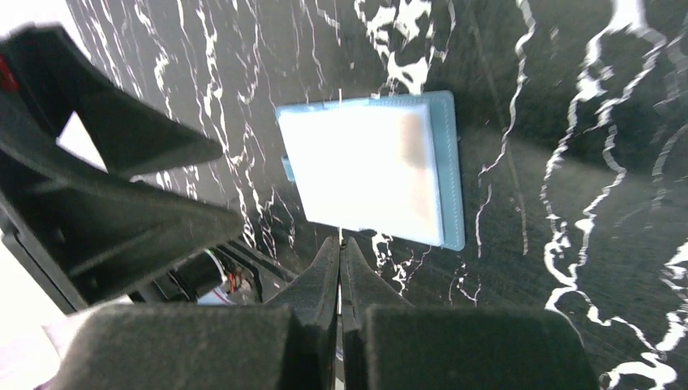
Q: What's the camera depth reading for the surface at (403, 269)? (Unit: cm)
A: approximately 28.8 cm
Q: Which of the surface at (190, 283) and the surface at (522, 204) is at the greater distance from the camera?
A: the surface at (190, 283)
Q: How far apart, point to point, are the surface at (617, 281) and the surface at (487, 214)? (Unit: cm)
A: approximately 7.3 cm
